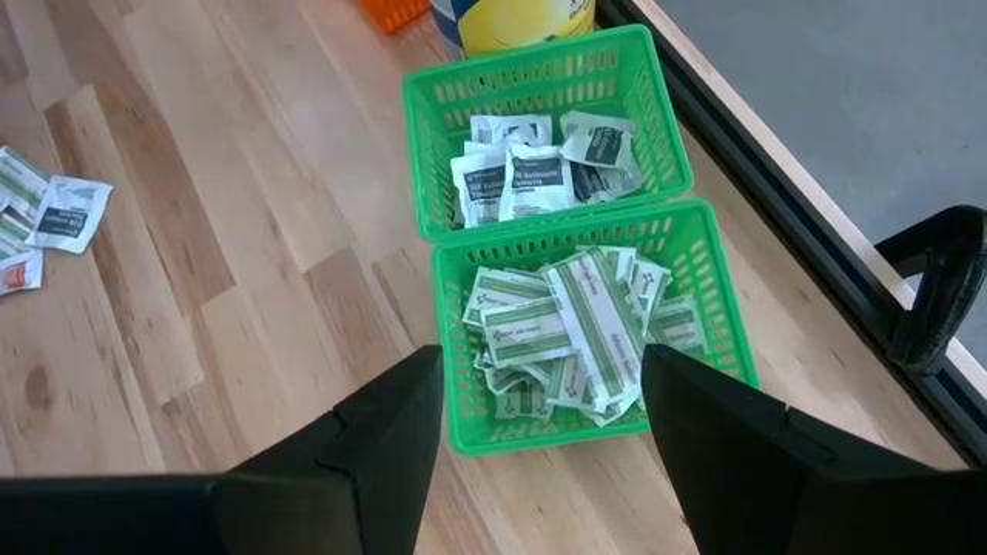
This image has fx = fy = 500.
Would the left-right distance between the green-and-white strip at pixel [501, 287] and the white printed packet at pixel [77, 198] start shrinking if the green-and-white strip rolled toward the right of the picture?
no

Zoomed in at the top of this image and scrolling down, which of the white printed packet at pixel [77, 198] or the green-and-white strip comes into view first?
the white printed packet

If this picture were rotated 90 degrees clockwise, which of the white printed packet at pixel [77, 198] or the green-and-white strip would be further left?
the green-and-white strip

With the camera looking straight north, which compass direction, east or west, leads from the green-and-white strip toward the white printed packet at pixel [77, 198]?
west

